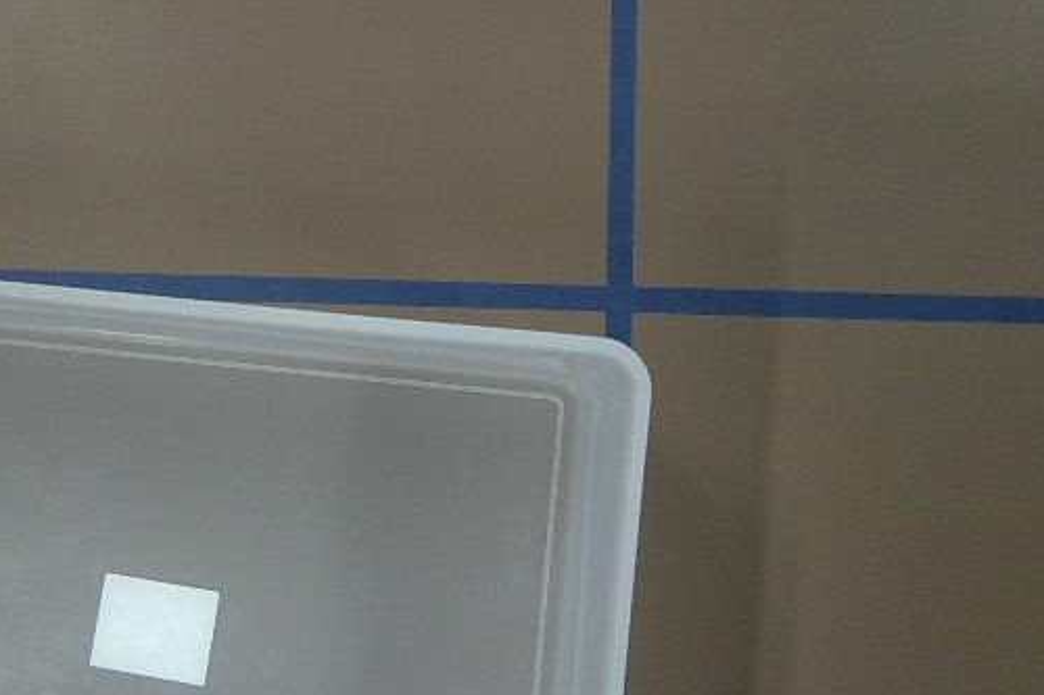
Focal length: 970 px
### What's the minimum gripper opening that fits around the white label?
4.4 cm

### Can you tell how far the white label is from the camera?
37.0 cm

